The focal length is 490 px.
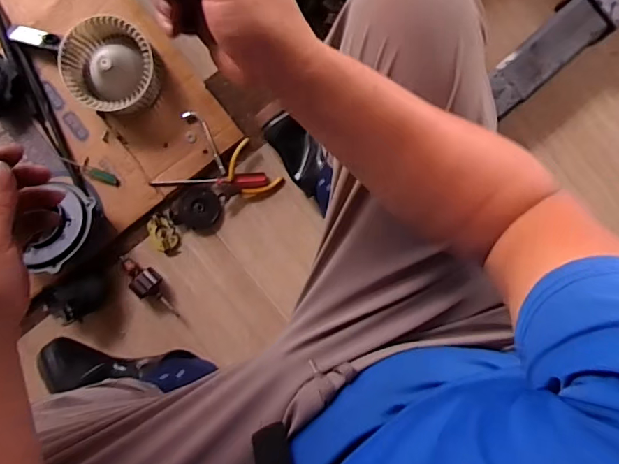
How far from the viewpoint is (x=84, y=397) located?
1.672 feet

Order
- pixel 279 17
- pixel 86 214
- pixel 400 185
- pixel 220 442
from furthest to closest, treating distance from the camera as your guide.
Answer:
pixel 86 214, pixel 220 442, pixel 400 185, pixel 279 17

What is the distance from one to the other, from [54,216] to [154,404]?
1.372 ft

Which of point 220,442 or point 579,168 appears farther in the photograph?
point 579,168

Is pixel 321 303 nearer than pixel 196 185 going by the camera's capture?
Yes

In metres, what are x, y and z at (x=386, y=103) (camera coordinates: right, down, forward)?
(0.052, -0.087, 0.329)

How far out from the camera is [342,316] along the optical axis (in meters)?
0.481

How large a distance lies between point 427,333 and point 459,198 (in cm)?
17.1

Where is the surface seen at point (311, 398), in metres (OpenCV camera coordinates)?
(0.002, 0.150, 0.437)

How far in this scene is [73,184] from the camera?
30.84 inches

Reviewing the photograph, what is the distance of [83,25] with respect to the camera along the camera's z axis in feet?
2.506

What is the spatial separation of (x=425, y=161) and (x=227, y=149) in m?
0.539

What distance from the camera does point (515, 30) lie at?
885 millimetres

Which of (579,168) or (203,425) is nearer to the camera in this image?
(203,425)

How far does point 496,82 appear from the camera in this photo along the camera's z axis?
784 mm

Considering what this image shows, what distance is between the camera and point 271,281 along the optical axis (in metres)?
0.869

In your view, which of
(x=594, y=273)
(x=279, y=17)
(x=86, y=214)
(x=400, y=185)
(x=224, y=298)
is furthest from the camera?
(x=224, y=298)

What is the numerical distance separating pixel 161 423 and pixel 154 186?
470 mm

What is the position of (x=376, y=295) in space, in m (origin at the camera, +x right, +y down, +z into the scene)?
(0.066, 0.063, 0.478)

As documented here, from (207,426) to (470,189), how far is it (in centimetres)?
31.5

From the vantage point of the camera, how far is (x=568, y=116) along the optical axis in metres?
0.872

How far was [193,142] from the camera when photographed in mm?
826

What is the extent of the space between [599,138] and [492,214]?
0.672m
